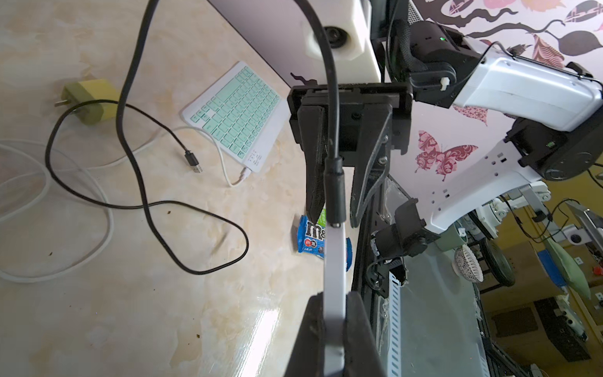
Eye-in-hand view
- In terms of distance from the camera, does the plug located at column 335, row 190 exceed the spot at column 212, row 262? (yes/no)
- No.
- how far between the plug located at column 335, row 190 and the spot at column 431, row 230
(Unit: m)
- They're about 0.465 meters apart.
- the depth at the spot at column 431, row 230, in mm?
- It's 477 millimeters away.
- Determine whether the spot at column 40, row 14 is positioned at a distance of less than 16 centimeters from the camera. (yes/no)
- No.
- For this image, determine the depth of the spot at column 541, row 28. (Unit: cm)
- I'd estimate 49.7 centimeters.
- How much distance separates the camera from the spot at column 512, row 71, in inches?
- About 9.8 inches.
